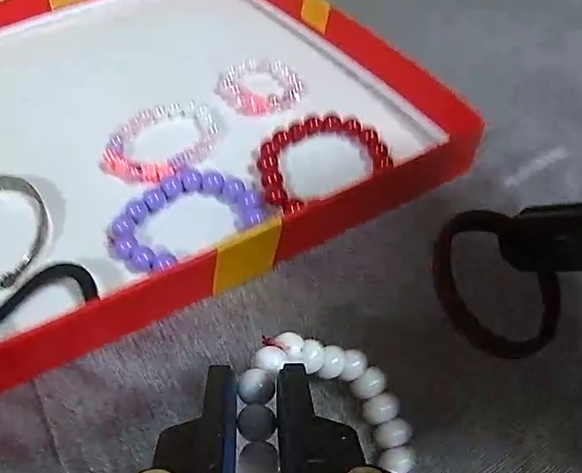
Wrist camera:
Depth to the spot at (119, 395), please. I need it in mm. It's about 165 millimeters away.
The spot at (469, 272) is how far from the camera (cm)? Estimated at 21.2 centimeters.
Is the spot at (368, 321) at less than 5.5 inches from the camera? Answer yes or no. no
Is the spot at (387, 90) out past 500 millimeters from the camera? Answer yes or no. no
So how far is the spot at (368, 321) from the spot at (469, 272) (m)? I'd say 0.052 meters.
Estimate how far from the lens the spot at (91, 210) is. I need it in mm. It's 213 millimeters away.
